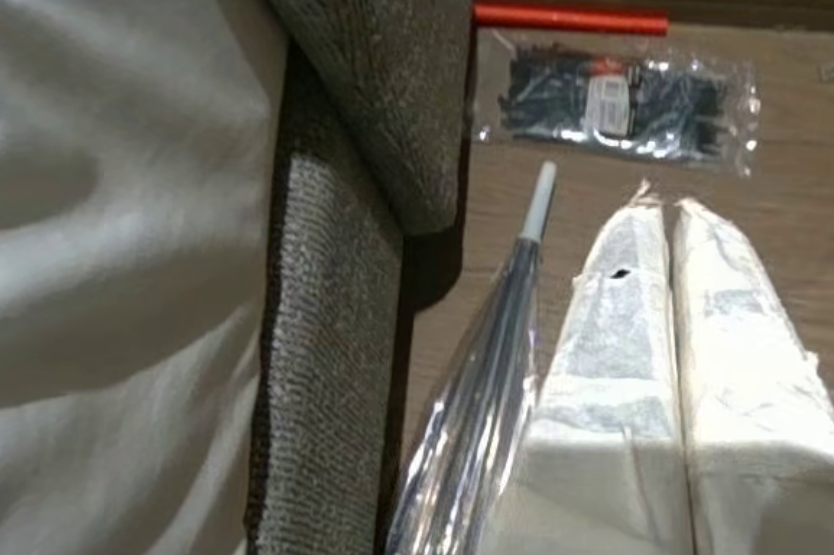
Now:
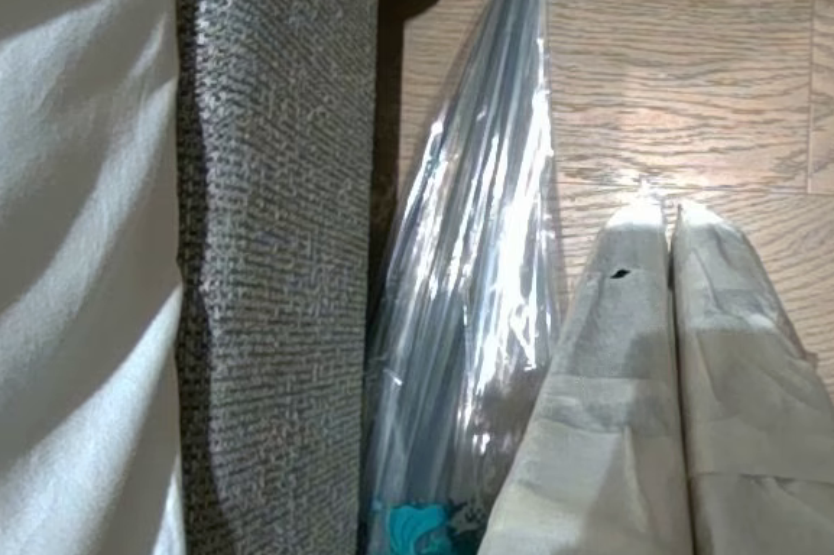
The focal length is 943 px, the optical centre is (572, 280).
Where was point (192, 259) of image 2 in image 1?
[253, 518]
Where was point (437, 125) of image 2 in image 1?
[439, 403]
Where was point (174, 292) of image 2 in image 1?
[239, 546]
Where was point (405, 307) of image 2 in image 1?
out of view
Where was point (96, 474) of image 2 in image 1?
out of view
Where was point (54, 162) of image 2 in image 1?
[186, 441]
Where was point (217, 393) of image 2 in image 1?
out of view
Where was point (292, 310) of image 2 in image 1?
out of view
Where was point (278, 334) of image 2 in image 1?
out of view
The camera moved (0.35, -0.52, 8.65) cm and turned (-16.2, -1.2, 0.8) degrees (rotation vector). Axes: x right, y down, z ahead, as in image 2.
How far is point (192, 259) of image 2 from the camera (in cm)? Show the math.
In image 1: (253, 518)
Lens distortion: small
With the camera's turn undone = (253, 518) rotated by (16.2, 1.2, -0.8) degrees = (286, 250)
Parallax in x = 286 - 192 = 94 px
Pixels from centre = 286 - 572 = -286 px
Depth = (focal length × move right - pixels from centre × move ahead) / parallax = (943 × 0.35 - (-286) × 8.65) / 94 = (330.05 - (-2473.9)) / 94 = 2803.95 / 94 = 29.8 cm
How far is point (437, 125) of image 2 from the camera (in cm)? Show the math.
In image 1: (439, 403)
Lens distortion: small
With the camera's turn undone = (439, 403) rotated by (16.2, 1.2, -0.8) degrees = (459, 136)
Parallax in x = 459 - 437 = 22 px
Pixels from centre = 459 - 572 = -113 px
Depth = (focal length × move right - pixels from centre × move ahead) / parallax = (943 × 0.35 - (-113) × 8.65) / 22 = (330.05 - (-977.45)) / 22 = 1307.5 / 22 = 59.4 cm
